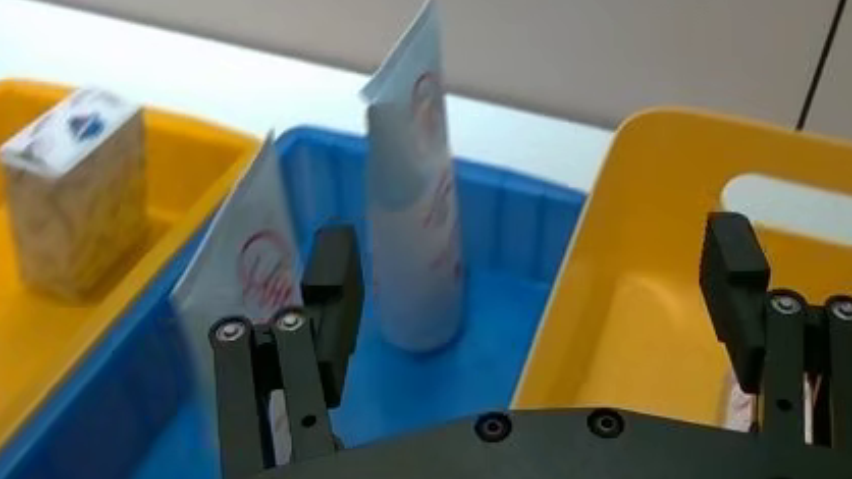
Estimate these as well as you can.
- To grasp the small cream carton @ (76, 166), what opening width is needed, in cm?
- approx. 6.9 cm
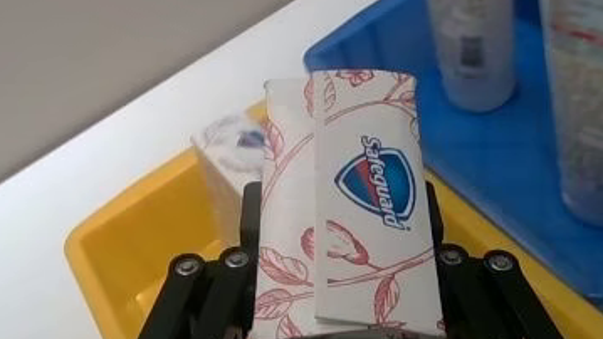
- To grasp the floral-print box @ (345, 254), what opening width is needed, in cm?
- approx. 3.5 cm
